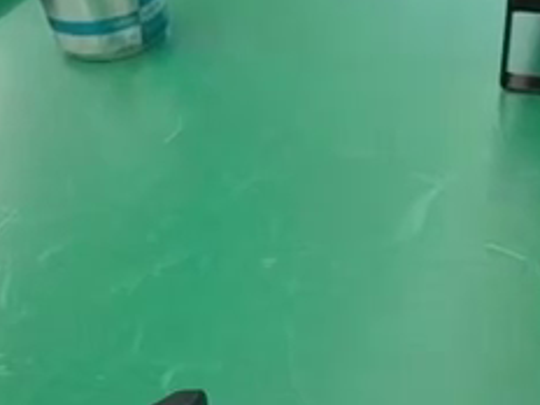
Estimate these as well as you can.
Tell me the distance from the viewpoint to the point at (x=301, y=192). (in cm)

28.1 cm

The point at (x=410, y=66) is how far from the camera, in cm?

33.9 cm

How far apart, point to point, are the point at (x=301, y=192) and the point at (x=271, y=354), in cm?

7.5 cm

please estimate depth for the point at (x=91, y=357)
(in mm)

234 mm

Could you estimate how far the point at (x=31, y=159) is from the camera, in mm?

316 mm

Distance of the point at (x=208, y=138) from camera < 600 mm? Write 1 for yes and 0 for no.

1

